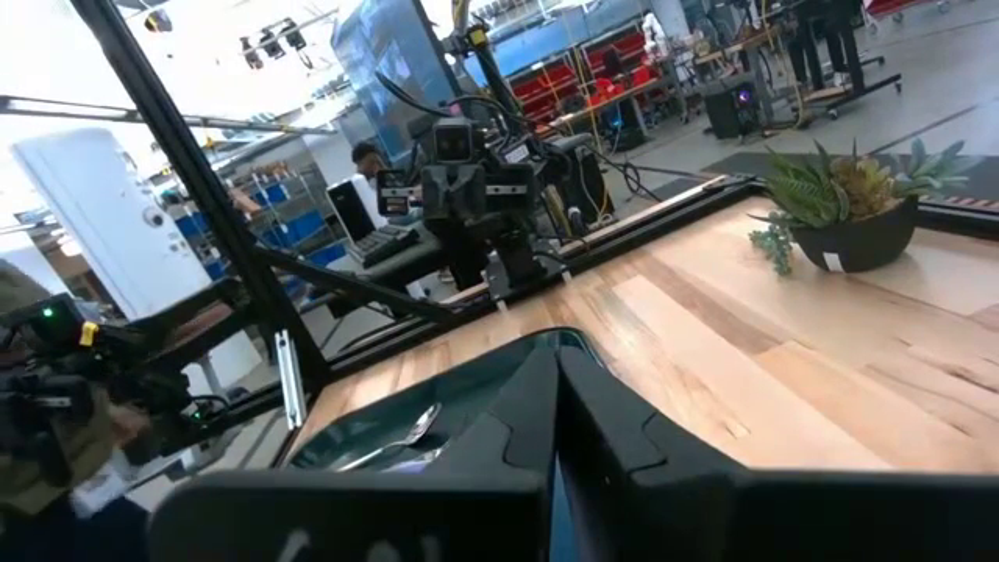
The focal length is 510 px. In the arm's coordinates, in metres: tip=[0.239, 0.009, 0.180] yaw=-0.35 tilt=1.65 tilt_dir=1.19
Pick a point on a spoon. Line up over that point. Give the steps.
Spoon: pixel (425, 422)
Where the gripper would land: below the image
Offset right in the image ≈ -0.173 m
Offset up in the image ≈ 0.352 m
Image right, in the arm's axes = (cos(yaw), sin(yaw)) = (cos(-0.35), sin(-0.35)) = (0.939, -0.343)
Image up, in the arm's axes = (-sin(yaw), cos(yaw)) = (0.343, 0.939)
Move = offset right · image right + offset up · image up = -0.173 · (0.939, -0.343) + 0.352 · (0.343, 0.939) = (-0.042, 0.390) m
New position = tip + move = (0.239, 0.009) + (-0.042, 0.390) = (0.197, 0.399) m
Distance to move = √((-0.042)² + 0.390²) = 0.392 m
Already lined up (within 0.02 m)? 0.392 ≥ 0.02, so no
